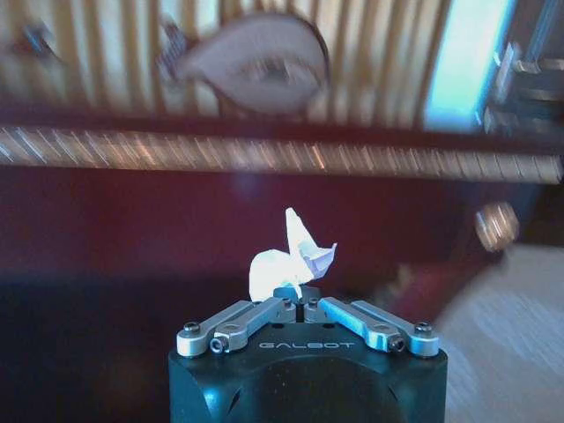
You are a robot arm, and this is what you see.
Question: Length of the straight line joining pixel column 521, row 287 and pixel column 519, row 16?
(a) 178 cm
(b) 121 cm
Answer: b

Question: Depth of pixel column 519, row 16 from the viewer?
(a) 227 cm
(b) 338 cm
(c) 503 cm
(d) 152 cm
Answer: d

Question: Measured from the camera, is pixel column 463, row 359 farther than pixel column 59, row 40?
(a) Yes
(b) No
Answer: b

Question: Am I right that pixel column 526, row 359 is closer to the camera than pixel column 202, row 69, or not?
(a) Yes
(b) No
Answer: a

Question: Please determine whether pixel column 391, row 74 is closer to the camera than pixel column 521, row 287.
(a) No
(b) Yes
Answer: a

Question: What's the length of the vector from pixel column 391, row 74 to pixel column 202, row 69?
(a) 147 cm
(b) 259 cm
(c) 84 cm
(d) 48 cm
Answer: a

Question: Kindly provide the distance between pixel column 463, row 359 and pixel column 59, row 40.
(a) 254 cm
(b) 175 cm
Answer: a

